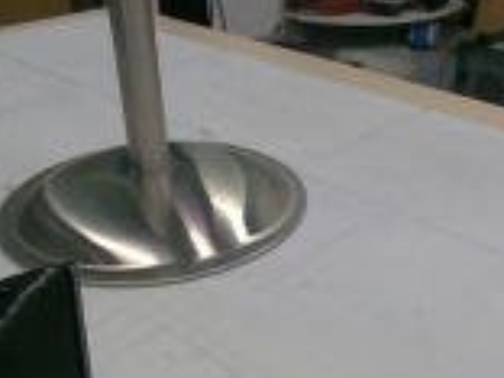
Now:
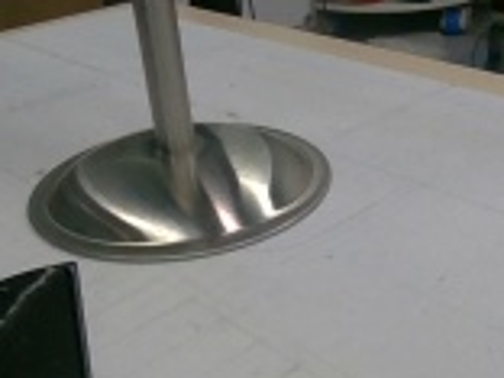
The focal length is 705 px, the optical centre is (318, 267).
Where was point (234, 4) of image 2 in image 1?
[204, 13]
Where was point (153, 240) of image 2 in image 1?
[125, 264]
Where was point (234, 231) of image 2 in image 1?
[208, 256]
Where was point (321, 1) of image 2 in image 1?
[291, 11]
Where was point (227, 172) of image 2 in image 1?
[201, 195]
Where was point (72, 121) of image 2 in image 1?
[41, 133]
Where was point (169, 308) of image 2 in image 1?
[142, 336]
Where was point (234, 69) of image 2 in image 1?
[207, 84]
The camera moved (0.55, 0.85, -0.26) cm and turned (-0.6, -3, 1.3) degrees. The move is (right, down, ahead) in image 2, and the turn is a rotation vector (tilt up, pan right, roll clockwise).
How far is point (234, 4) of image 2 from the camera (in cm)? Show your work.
In image 1: (204, 13)
Lens distortion: small
With the camera's turn undone = (204, 13) rotated by (0.6, 3, -1.3) degrees = (235, 9)
Shift in y = 9 - 4 = 5 px, too small to triangulate
Estimated depth ≈ 155.7 cm
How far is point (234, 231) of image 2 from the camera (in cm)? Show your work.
In image 1: (208, 256)
Lens distortion: small
With the camera's turn undone = (208, 256) rotated by (0.6, 3, -1.3) degrees = (245, 251)
Shift in y = 251 - 231 = 20 px
Pixels from centre = 251 - 267 = -16 px
Depth = (focal length · move down - pixels from centre · move ahead) / shift = (705 · 0.85 - (-16) · (-0.26)) / 20 = (599.25 - 4.16) / 20 = 595.09 / 20 = 29.8 cm
